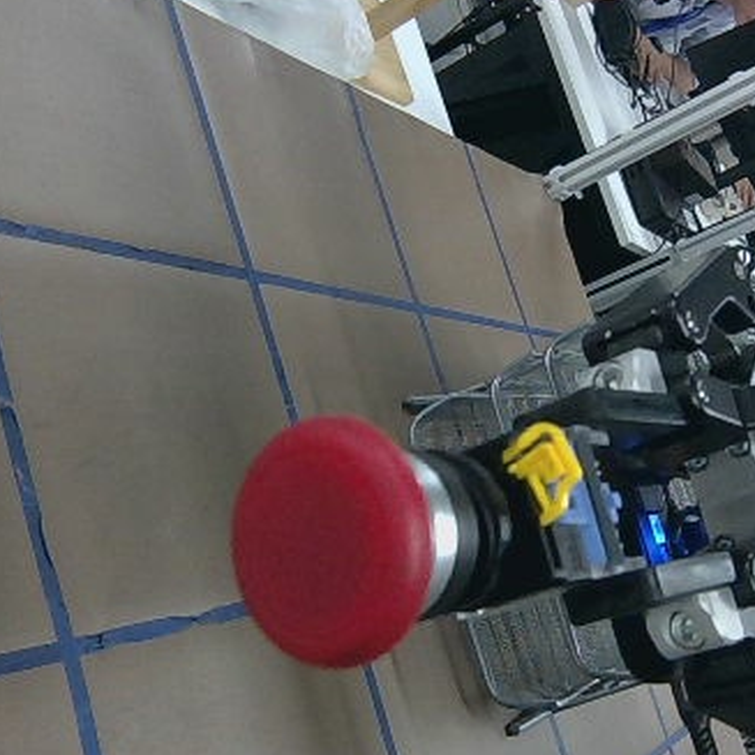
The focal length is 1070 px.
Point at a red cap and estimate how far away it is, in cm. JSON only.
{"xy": [331, 525], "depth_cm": 20.4}
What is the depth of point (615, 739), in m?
1.038
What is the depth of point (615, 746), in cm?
103.2
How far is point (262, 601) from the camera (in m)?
0.210
